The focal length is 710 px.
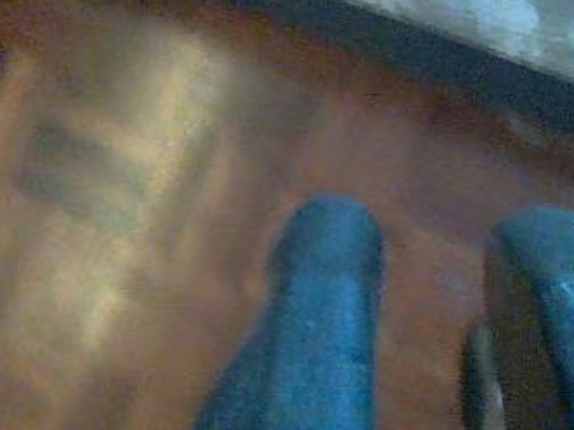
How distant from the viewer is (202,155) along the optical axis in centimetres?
70.6

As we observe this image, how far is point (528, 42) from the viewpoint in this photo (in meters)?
0.419

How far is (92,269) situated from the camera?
71.9 cm

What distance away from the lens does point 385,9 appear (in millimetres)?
457

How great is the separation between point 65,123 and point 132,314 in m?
0.200

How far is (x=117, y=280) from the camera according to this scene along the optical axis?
71.5 cm

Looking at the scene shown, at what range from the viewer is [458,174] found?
0.664 metres

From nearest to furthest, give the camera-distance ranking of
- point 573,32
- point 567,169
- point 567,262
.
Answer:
point 567,262 < point 573,32 < point 567,169

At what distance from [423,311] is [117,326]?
0.298m

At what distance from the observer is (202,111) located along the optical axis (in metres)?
0.707

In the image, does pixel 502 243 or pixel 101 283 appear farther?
pixel 101 283

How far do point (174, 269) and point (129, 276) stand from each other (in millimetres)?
46

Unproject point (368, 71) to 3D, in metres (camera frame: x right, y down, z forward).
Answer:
(0.078, -0.139, 0.678)

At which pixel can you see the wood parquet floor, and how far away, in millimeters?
(30, 309), 727 millimeters

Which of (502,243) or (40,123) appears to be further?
(40,123)

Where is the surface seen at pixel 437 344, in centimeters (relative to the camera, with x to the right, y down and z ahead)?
(14.5, 12.5, 67.0)

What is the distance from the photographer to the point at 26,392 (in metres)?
0.729

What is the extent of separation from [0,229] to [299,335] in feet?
2.378
